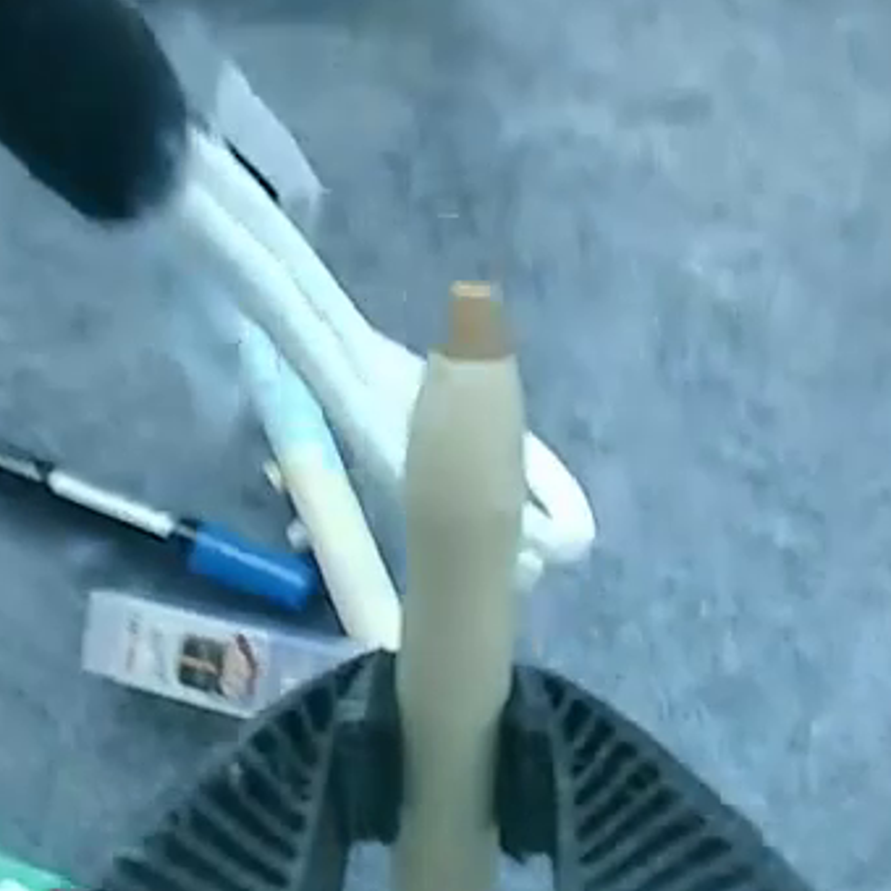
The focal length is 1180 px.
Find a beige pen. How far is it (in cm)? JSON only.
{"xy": [465, 475], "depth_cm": 11.0}
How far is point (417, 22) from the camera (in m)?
0.264
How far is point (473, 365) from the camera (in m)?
0.109
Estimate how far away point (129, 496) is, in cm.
25.1
